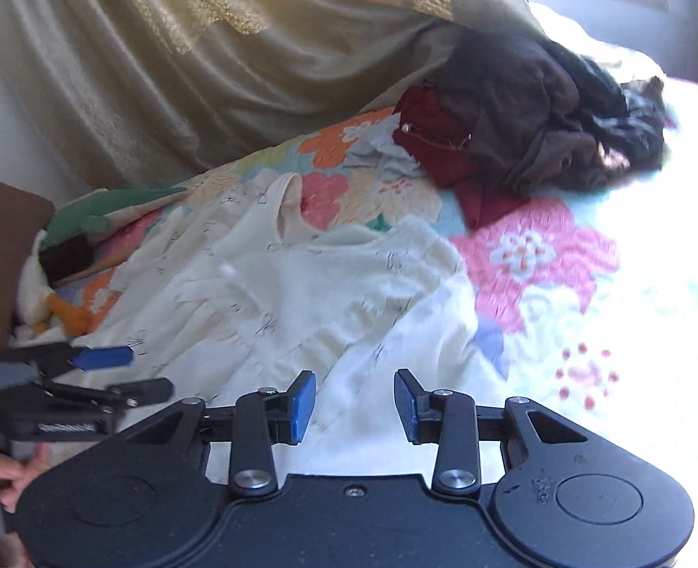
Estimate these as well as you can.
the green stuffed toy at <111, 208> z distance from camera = 51.2 centimeters
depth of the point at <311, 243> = 35.2 centimeters
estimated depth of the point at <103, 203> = 51.2 centimeters
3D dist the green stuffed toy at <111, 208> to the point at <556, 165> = 67.6 centimeters
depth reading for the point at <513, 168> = 31.0 centimeters
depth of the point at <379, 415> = 22.1 centimeters
